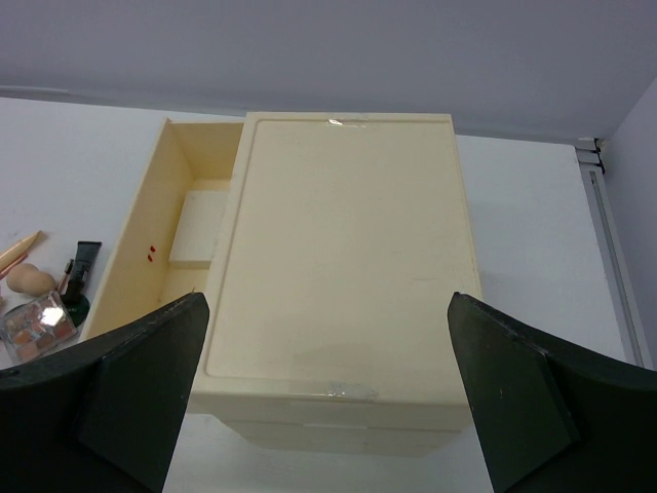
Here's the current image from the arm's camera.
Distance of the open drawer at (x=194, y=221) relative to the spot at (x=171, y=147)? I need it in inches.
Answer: 2.6 inches
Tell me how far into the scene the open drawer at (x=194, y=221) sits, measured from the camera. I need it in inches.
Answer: 13.6 inches
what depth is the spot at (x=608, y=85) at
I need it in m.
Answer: 0.569 metres
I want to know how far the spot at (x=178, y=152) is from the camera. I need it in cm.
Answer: 35.5 centimetres
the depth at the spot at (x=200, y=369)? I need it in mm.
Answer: 222 millimetres
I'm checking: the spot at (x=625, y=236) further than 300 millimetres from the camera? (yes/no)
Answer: yes
